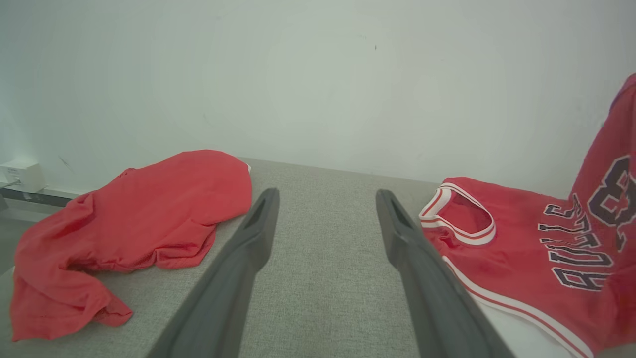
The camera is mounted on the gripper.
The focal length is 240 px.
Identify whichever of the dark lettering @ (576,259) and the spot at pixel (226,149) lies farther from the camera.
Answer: The spot at pixel (226,149).
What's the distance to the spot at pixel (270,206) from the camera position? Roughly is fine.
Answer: ~10 cm.
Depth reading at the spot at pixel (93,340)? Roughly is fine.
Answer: ~17 cm.
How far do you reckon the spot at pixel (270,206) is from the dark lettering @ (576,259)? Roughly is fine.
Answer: ~36 cm.
